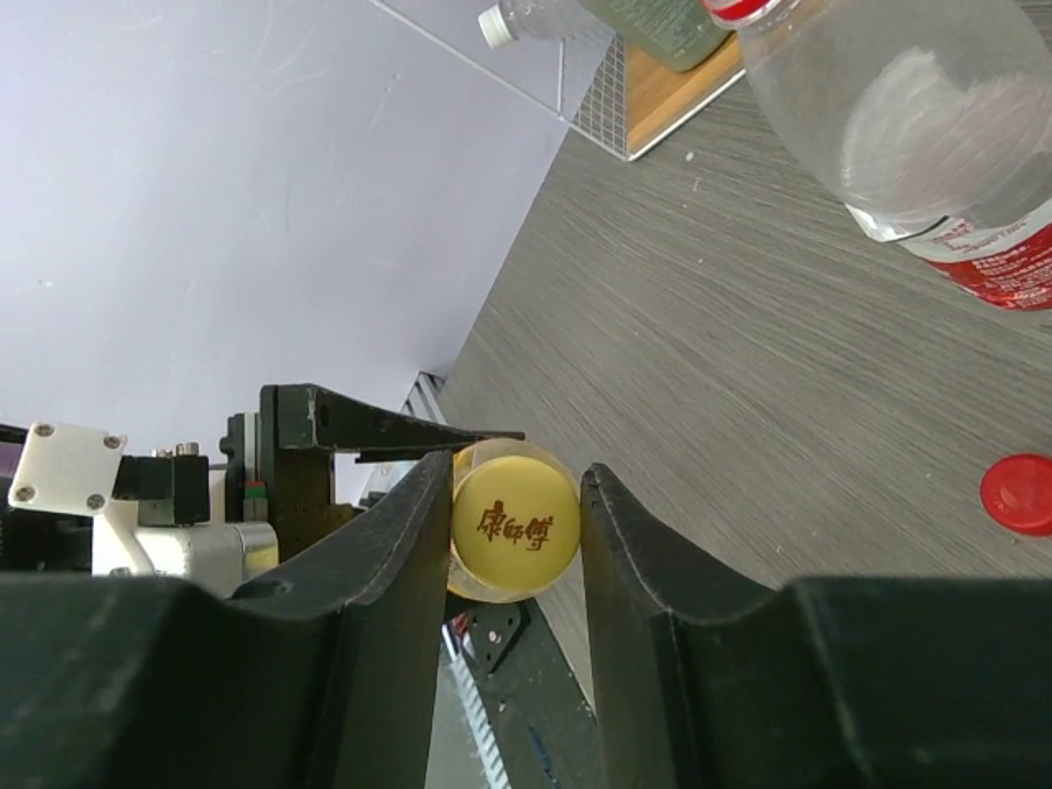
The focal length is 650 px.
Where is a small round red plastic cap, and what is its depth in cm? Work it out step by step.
Pixel: (1016, 484)
Edge pixels: (1015, 456), (1015, 531)
Apparent size = 531 − 456 = 75 px
Real size ≈ 3.0 cm
Distance = focal length × real size ÷ apparent size = 650 × 3.0 ÷ 75 = 26.0 cm
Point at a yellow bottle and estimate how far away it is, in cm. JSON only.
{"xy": [516, 508], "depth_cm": 14.2}
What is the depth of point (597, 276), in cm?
55.3
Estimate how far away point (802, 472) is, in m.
0.343
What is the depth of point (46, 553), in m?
0.193
